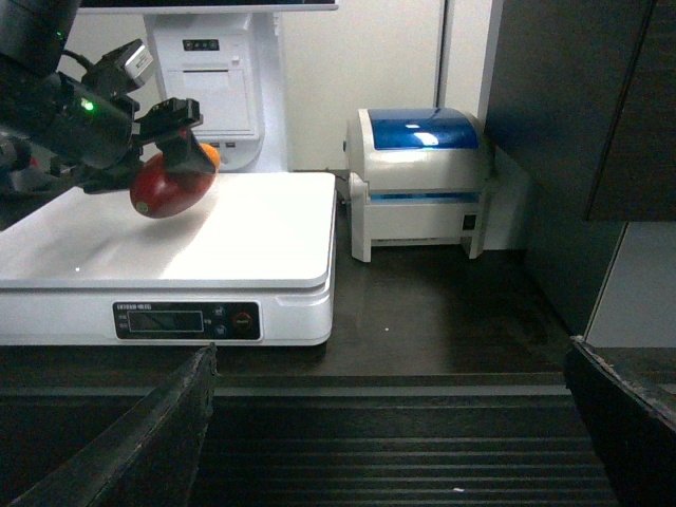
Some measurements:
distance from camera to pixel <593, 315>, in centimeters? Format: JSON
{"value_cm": 39.5}

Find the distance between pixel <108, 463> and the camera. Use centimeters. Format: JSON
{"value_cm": 6.5}

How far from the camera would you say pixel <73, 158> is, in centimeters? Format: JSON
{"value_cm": 31.3}

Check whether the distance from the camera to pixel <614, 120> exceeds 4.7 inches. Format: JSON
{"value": true}

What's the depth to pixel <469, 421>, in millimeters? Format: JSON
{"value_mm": 420}

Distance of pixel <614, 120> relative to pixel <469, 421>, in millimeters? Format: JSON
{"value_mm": 296}

